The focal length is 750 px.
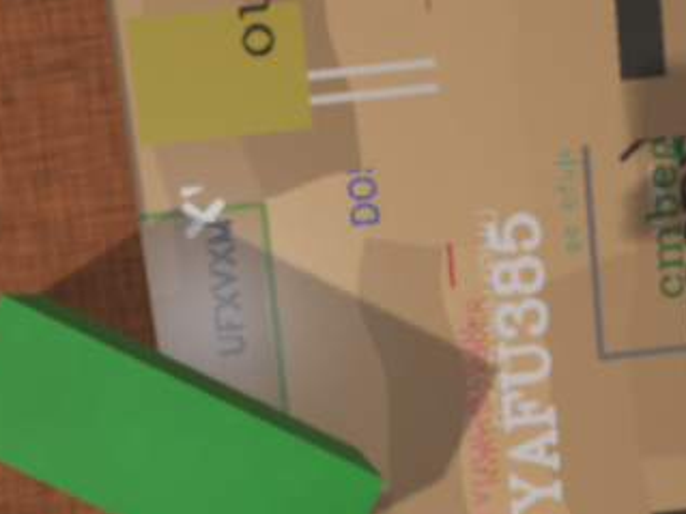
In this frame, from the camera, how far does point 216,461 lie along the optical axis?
0.187m

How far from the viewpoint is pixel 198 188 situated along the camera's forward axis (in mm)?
231

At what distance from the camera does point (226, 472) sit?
0.614 ft

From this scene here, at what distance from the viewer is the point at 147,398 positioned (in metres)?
0.185

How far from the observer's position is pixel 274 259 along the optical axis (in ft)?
0.768

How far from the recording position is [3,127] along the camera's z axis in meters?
0.220

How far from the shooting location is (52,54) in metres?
0.224

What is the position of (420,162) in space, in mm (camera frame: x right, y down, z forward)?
(23, -29, 243)

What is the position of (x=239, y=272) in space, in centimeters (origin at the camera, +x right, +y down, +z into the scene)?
(-3.3, 0.5, 23.2)

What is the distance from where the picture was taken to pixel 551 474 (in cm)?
24.6
